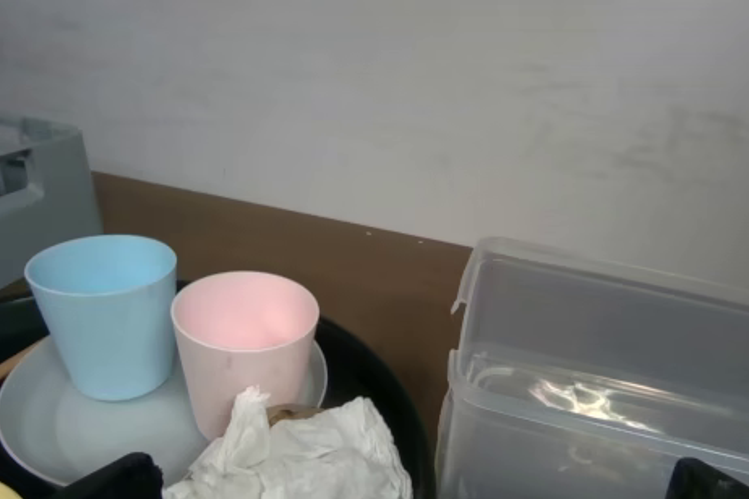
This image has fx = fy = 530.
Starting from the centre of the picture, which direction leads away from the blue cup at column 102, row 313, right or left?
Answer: Right
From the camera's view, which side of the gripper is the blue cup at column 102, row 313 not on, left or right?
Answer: Right
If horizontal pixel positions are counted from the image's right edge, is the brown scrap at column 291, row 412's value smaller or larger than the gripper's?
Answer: Larger
